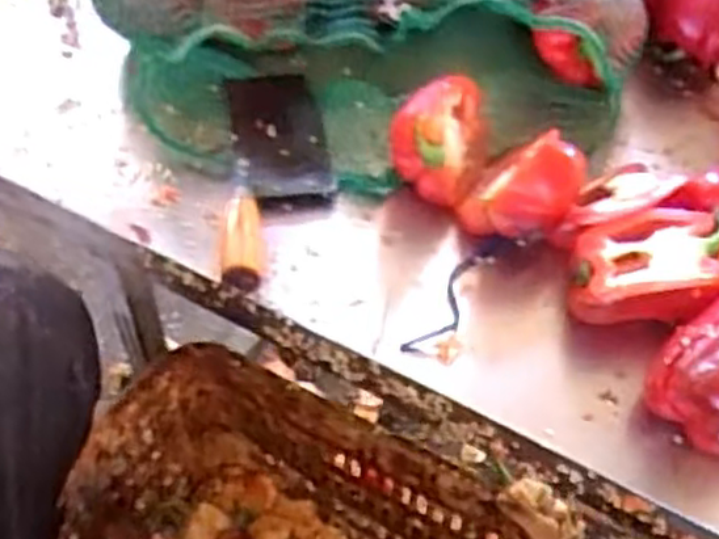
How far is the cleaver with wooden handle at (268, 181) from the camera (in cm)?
75.6
